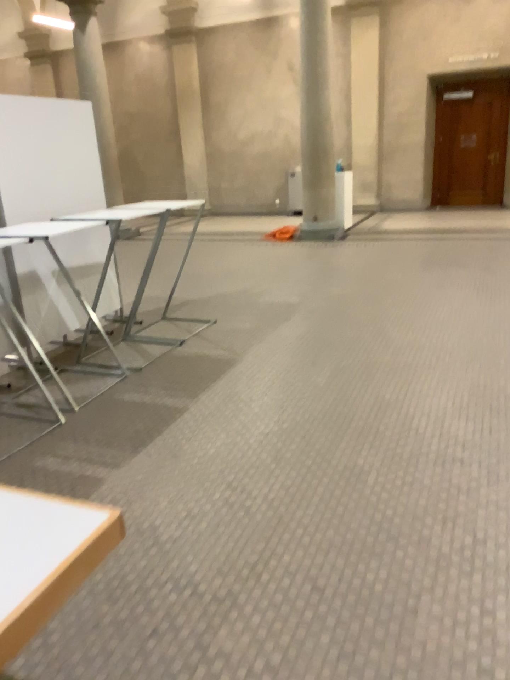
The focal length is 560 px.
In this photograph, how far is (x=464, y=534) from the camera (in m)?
2.19

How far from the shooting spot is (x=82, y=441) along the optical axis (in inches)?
122

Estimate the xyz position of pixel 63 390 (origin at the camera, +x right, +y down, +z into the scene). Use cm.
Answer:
(-120, 37, 354)

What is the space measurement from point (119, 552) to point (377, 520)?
1.05m

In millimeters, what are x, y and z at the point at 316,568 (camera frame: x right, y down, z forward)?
(231, 874, 2074)

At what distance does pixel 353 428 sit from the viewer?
3102mm

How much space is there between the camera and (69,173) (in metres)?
4.51

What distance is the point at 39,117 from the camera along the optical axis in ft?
13.8

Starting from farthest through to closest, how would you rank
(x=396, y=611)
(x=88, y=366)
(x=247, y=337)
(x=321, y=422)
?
(x=247, y=337), (x=88, y=366), (x=321, y=422), (x=396, y=611)

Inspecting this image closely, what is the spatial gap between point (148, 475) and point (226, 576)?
0.81 metres

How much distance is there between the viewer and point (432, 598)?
6.25 ft

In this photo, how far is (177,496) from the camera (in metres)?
2.54

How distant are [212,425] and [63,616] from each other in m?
1.40

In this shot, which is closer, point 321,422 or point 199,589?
point 199,589

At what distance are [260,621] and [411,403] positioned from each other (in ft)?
6.02

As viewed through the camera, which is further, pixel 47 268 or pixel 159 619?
pixel 47 268

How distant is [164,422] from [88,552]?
2.15 metres

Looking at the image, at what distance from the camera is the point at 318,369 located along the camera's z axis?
3.94 meters

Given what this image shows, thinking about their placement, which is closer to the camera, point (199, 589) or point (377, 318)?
point (199, 589)

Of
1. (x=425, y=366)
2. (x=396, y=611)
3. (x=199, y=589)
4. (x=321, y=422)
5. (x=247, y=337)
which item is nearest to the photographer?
(x=396, y=611)

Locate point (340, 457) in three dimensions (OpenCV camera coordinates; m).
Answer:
(0.43, 0.63, 2.82)

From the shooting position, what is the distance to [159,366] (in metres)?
4.14

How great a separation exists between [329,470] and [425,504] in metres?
0.48
